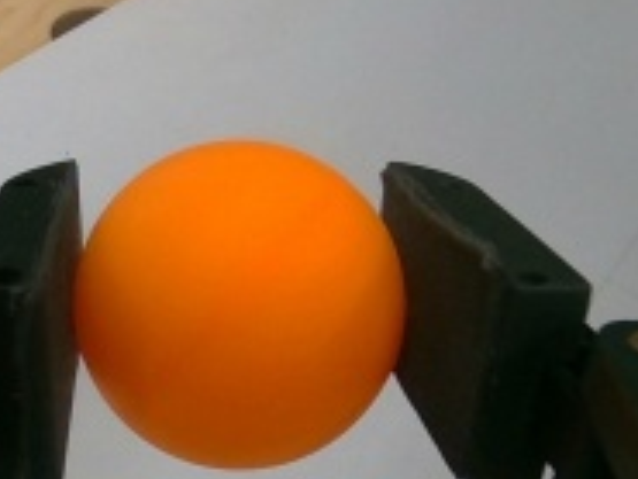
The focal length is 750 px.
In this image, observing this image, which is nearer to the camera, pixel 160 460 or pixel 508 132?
pixel 160 460

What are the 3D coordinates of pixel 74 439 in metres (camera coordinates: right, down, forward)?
(-0.088, 0.072, 0.255)

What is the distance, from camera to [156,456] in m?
0.26

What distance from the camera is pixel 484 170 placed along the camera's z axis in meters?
0.39

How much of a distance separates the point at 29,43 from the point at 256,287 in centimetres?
41.2

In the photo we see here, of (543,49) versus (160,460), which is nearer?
(160,460)

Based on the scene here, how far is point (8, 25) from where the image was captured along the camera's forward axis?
453 millimetres

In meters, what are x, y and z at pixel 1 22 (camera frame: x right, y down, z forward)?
(-0.200, -0.138, 0.454)

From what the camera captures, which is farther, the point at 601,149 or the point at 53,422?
the point at 601,149

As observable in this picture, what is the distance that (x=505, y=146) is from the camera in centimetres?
39.9

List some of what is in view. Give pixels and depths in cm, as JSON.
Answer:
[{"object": "orange ball", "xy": [239, 329], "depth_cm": 9.0}]

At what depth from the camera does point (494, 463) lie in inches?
3.64

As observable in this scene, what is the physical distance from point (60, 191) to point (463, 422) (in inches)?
2.39

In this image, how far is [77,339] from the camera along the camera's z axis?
0.10m

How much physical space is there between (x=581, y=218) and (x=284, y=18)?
0.657ft

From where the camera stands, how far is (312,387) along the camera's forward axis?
94 mm

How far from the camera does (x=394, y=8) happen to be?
1.547 ft

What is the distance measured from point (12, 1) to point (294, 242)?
452 millimetres
